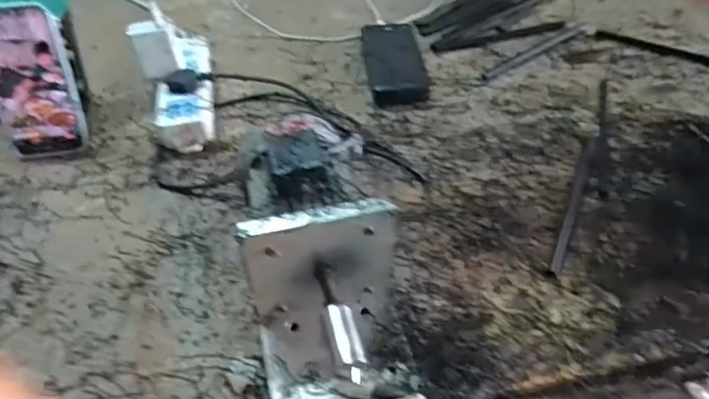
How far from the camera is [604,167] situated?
1.987 feet

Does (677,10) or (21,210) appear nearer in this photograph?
(21,210)

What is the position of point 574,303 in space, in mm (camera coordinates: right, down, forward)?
(194, 92, 496)

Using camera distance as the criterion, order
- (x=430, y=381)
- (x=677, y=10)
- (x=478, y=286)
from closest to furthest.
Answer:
(x=430, y=381)
(x=478, y=286)
(x=677, y=10)

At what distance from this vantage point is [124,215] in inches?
22.36

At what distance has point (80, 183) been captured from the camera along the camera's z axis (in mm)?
597

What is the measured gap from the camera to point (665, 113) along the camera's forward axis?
0.680 metres

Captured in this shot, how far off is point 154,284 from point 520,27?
24.40 inches

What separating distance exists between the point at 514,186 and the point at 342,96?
0.795ft

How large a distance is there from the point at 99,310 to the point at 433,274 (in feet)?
0.981

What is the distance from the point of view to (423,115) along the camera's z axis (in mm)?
679

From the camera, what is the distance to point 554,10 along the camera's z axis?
2.804ft

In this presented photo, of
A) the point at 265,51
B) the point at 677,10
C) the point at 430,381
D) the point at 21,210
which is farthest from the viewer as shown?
the point at 677,10

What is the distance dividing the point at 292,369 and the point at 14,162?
413mm

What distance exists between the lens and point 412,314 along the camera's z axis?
48.8 centimetres

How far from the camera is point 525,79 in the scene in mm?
740

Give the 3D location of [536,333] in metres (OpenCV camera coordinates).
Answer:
(0.154, 0.113, 0.475)

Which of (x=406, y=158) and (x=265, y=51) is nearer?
(x=406, y=158)

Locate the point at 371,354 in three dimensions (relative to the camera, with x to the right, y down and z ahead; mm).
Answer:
(14, 123, 447)

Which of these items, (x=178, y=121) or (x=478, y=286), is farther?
(x=178, y=121)

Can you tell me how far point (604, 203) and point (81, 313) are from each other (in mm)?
517

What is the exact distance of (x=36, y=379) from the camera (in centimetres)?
44.8

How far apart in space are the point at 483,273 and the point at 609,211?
0.511 ft
